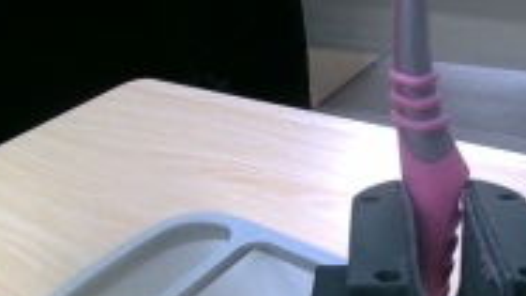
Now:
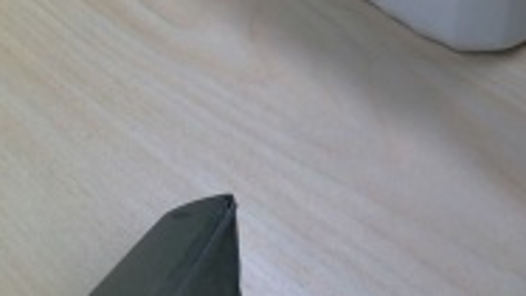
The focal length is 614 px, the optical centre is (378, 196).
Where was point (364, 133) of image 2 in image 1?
out of view
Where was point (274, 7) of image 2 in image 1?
out of view
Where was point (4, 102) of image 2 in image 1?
out of view
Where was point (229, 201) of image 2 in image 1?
on the gripper
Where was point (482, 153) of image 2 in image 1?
out of view
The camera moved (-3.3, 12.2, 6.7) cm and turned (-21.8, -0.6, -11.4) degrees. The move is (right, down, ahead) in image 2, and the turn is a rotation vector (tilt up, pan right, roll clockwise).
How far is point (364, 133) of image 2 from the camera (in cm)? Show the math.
In image 1: out of view, so can't triangulate
Depth ~ 14.5 cm
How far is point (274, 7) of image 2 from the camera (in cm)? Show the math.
In image 1: out of view, so can't triangulate
Depth ~ 17.0 cm
